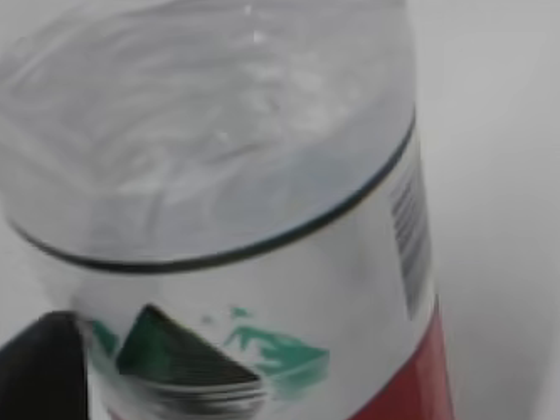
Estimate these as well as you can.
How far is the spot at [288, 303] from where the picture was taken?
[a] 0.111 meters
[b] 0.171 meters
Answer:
[a] 0.111 meters
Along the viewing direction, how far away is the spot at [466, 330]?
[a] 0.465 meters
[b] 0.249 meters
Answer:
[b] 0.249 meters
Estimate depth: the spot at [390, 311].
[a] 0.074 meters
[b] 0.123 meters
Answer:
[b] 0.123 meters
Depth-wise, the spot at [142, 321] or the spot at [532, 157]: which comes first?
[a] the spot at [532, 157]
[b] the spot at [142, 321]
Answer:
[b] the spot at [142, 321]
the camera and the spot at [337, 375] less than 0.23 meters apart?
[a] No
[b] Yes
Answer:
[b] Yes
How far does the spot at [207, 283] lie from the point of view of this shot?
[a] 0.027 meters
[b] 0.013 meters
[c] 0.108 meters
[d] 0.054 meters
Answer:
[c] 0.108 meters
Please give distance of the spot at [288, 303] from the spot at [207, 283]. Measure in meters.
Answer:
0.011 meters.
